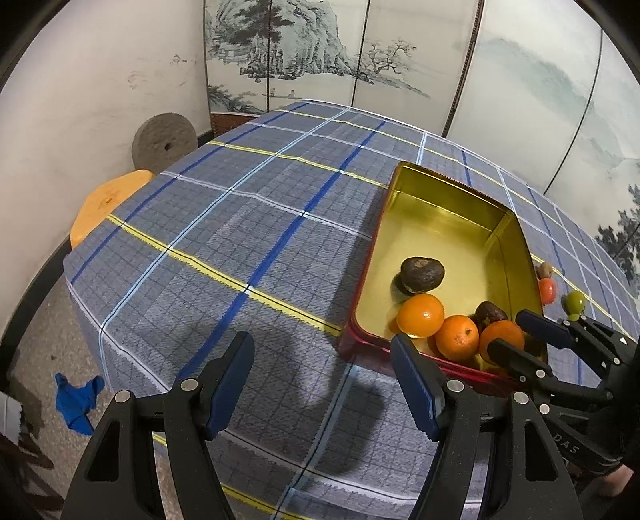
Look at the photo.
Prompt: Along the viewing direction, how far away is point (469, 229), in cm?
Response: 28.2

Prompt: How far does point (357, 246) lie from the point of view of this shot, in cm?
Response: 24.2

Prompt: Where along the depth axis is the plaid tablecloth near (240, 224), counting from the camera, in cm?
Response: 24.6

